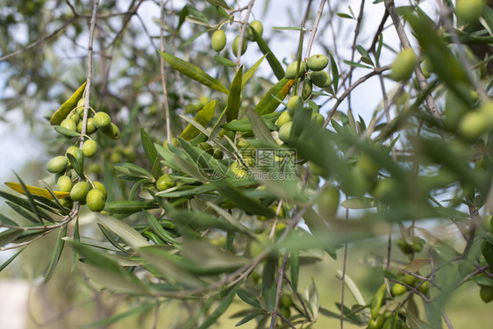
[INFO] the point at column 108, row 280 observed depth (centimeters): 29.8
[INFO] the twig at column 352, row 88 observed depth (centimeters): 42.8
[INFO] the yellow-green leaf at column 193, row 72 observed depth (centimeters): 44.9
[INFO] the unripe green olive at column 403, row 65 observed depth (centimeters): 30.6
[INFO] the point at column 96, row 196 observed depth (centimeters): 41.9
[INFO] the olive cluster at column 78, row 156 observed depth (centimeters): 42.7
